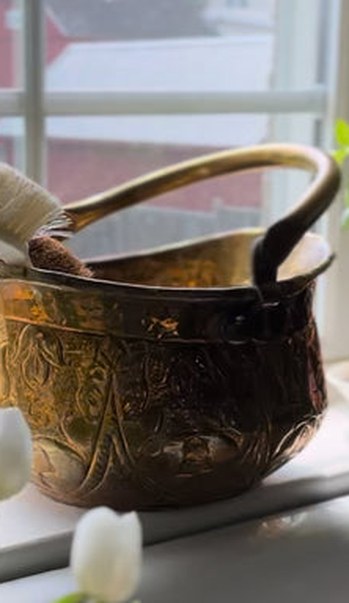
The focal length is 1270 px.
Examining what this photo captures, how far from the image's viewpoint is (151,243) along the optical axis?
1.06m

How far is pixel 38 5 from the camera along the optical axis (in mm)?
944

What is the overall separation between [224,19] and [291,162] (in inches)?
9.9

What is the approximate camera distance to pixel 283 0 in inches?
45.0

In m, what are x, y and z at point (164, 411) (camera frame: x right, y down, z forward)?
(-0.01, 0.06, 0.71)

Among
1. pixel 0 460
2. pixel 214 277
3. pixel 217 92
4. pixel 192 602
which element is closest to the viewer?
pixel 0 460

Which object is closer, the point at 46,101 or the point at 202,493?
the point at 202,493

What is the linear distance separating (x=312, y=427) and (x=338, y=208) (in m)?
0.43

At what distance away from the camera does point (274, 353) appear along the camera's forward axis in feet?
2.46

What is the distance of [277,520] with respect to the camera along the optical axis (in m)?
0.78

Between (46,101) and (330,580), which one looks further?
(46,101)

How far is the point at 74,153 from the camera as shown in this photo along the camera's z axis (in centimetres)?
100

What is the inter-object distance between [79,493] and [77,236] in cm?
32

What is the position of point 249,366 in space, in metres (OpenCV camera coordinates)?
(0.04, 0.04, 0.73)

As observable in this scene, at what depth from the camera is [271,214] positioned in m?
1.17

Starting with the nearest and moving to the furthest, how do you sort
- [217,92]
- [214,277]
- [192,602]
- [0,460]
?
1. [0,460]
2. [192,602]
3. [214,277]
4. [217,92]

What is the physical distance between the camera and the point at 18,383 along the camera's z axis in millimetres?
731

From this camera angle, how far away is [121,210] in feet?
3.02

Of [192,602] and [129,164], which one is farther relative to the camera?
[129,164]

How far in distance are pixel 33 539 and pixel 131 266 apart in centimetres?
26

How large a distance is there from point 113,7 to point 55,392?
15.8 inches

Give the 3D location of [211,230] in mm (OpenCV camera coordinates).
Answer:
(32, -61, 1110)

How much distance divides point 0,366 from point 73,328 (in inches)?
2.3
